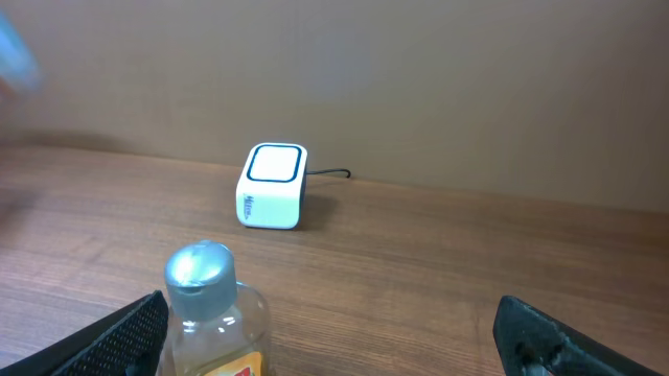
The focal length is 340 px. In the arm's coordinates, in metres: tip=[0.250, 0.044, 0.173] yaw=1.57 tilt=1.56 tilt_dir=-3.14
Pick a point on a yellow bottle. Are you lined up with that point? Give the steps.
Yellow bottle: pixel (216, 343)
Where the gripper would land if lowered vertically: below the picture
Error right in the picture ≈ -0.053 m
Error up in the picture ≈ 0.044 m
Picture right, in the arm's axes = (cos(yaw), sin(yaw)) = (cos(1.57), sin(1.57)) = (0.001, 1.000)
Picture up, in the arm's axes = (-sin(yaw), cos(yaw)) = (-1.000, 0.001)
Move = error right · picture right + error up · picture up = -0.053 · (0.001, 1.000) + 0.044 · (-1.000, 0.001) = (-0.044, -0.053) m
Goal = tip + move = (0.250, 0.044) + (-0.044, -0.053) = (0.206, -0.009) m
Distance to move = √((-0.044)² + (-0.053)²) = 0.069 m
Lined up (within 0.02 m)? 0.069 ≥ 0.02, so no
